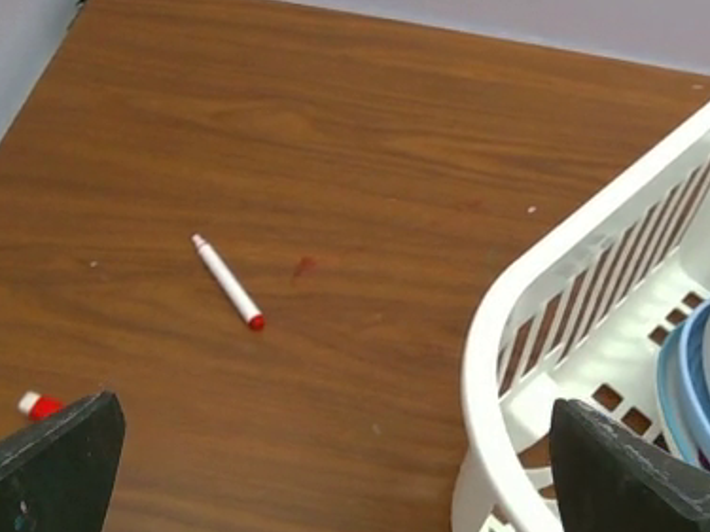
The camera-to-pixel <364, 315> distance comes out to 47.7cm.
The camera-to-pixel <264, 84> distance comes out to 60.8cm.
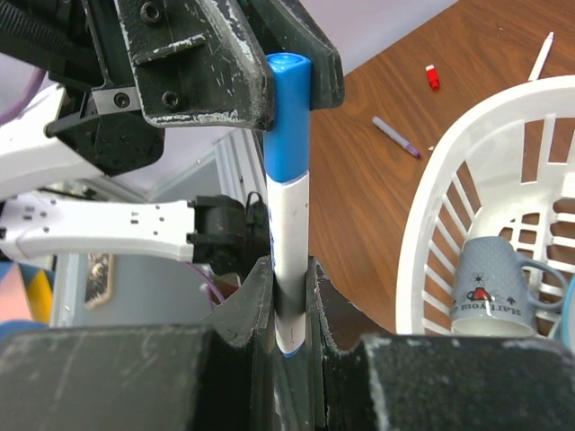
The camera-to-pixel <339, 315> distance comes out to 8.3cm.
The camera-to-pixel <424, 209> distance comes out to 28.3cm.
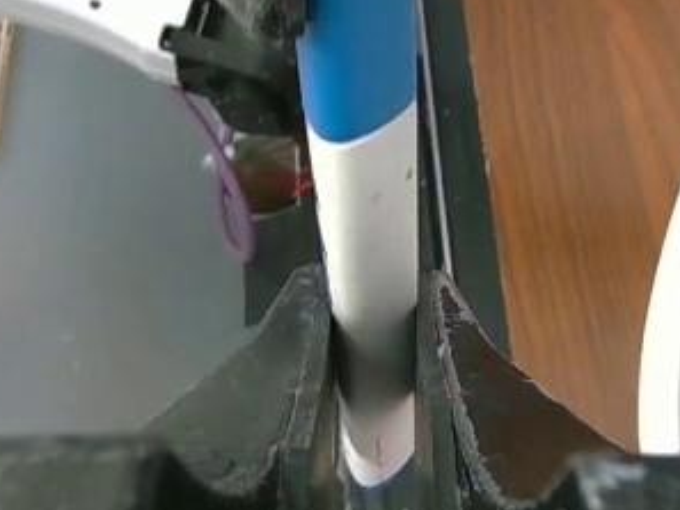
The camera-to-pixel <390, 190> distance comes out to 11.1cm.
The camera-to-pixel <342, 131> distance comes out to 10.1cm.
